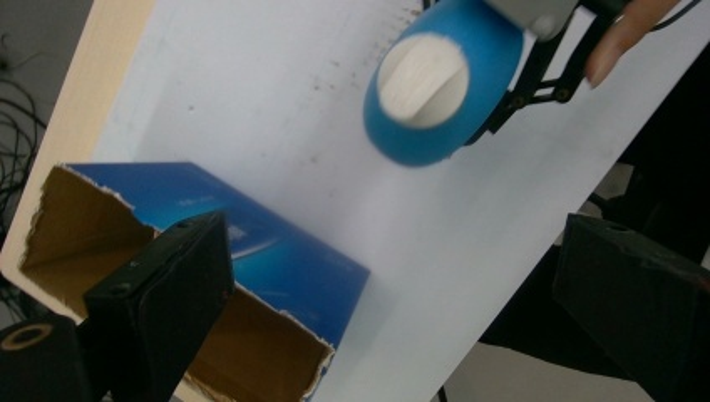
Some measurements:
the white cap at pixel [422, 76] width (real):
32 millimetres
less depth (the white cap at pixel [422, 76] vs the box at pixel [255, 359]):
the white cap
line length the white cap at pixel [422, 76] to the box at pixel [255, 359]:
309 millimetres
